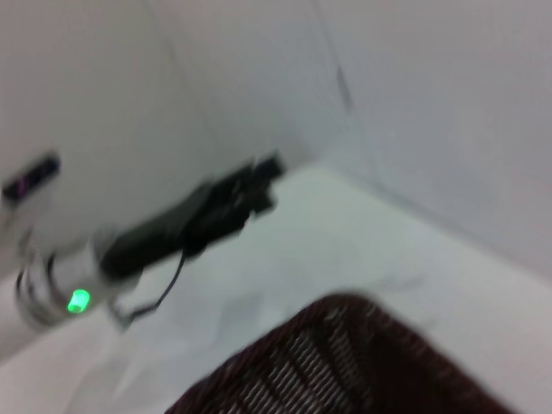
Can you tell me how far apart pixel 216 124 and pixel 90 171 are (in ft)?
0.944

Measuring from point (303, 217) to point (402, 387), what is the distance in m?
0.395

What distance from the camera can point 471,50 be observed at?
0.414 metres

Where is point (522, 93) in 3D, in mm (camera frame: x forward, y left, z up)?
(393, -176, 81)

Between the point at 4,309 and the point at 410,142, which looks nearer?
the point at 4,309

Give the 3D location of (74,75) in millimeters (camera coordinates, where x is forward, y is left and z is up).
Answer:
(1008, 363, 238)

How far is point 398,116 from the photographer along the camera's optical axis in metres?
0.560

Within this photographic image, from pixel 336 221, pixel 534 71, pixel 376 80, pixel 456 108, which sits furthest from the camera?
pixel 336 221

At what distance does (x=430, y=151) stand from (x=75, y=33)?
0.718 m

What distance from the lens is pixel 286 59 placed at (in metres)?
0.726

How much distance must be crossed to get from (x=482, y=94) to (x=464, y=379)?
0.756 ft

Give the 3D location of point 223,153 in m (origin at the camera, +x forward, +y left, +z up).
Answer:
(1.220, 0.118, 0.120)

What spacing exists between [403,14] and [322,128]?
0.291 meters

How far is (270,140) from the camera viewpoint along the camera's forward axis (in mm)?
980

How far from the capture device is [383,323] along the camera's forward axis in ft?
1.176

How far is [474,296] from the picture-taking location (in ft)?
1.670

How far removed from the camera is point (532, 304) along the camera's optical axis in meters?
0.475

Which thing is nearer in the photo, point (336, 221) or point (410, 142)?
point (410, 142)

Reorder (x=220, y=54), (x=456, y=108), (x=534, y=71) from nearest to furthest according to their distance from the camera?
(x=534, y=71), (x=456, y=108), (x=220, y=54)

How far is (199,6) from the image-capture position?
92.1 centimetres

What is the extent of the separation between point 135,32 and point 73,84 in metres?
0.149

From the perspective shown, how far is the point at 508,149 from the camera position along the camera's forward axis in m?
0.439
